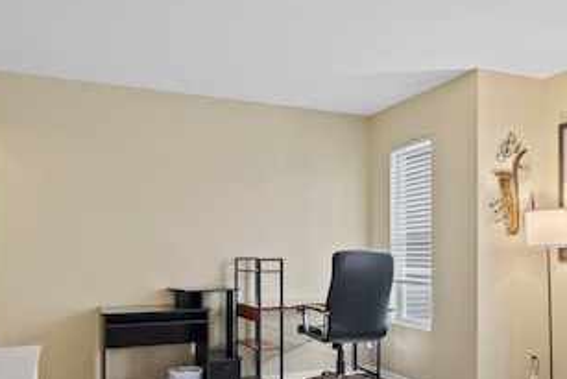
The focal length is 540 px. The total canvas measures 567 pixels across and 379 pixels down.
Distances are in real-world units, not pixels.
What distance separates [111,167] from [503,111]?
316 cm

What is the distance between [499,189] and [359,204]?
1702 millimetres

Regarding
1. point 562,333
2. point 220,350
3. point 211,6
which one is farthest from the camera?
point 220,350

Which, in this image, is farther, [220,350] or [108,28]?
[220,350]

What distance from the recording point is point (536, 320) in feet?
13.3

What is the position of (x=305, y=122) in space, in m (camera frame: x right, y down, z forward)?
(0.23, -0.62, 5.37)

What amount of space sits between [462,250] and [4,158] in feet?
11.7

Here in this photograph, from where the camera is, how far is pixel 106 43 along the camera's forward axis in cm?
386

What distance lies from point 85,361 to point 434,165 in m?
3.26

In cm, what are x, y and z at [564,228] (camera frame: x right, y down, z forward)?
(198, 27, 366)

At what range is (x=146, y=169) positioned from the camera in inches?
188

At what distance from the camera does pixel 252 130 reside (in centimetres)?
516

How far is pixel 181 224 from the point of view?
190 inches

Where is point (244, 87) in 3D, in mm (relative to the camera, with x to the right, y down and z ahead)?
(-306, -835, 4773)

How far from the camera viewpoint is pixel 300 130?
5.34 meters

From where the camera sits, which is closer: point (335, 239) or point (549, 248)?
point (549, 248)

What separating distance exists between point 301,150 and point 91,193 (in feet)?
6.31

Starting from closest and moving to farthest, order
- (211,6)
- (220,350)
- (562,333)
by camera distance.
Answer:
(211,6) → (562,333) → (220,350)

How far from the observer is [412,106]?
4.95 meters

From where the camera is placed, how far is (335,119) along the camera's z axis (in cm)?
551

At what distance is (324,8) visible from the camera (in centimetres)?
321

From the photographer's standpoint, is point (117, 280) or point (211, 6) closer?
point (211, 6)

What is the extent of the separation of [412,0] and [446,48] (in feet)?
2.63
